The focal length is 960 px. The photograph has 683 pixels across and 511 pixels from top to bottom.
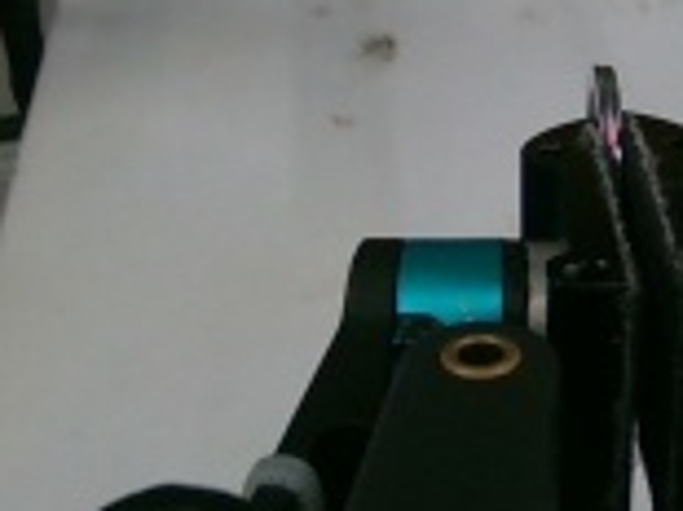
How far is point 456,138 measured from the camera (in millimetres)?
393

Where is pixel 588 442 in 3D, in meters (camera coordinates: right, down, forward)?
(0.021, 0.016, 0.080)

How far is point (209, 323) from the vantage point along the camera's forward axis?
354 millimetres

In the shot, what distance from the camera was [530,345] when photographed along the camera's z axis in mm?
71

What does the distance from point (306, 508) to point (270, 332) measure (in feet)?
0.894

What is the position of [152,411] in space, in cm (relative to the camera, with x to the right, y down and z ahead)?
(-5.9, 5.0, 33.4)

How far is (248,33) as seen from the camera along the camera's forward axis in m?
0.491

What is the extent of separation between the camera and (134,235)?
401 millimetres

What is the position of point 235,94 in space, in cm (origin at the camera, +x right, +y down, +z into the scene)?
(-4.7, -7.5, 45.5)

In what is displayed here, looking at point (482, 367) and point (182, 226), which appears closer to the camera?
point (482, 367)

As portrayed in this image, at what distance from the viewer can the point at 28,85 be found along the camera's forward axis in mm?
557

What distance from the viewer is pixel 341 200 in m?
0.382

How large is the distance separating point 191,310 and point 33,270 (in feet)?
0.255

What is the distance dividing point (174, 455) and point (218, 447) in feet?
0.047

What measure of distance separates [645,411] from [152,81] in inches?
16.70

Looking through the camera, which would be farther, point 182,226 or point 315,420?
point 182,226

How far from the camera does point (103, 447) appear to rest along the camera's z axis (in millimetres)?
329

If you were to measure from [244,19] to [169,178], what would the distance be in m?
0.122

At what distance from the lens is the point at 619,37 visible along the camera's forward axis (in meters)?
0.416

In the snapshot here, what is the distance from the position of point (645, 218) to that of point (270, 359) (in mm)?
254
